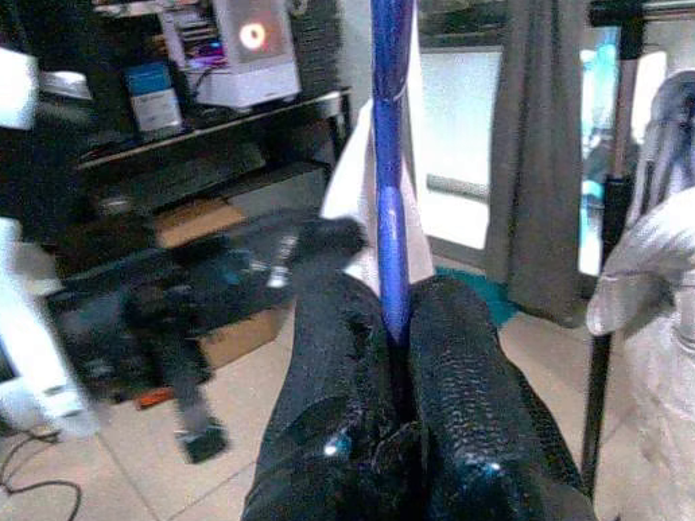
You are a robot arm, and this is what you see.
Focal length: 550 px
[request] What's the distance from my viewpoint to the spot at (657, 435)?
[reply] roughly 0.456 m
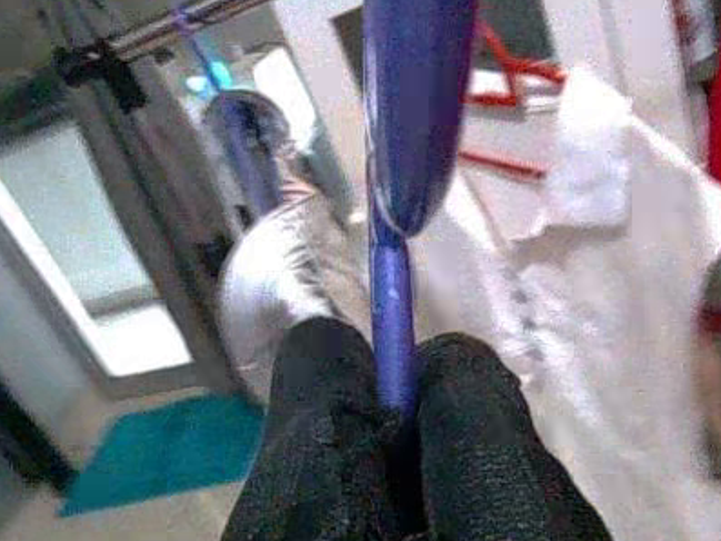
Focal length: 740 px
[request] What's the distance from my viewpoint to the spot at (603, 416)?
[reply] roughly 0.524 m
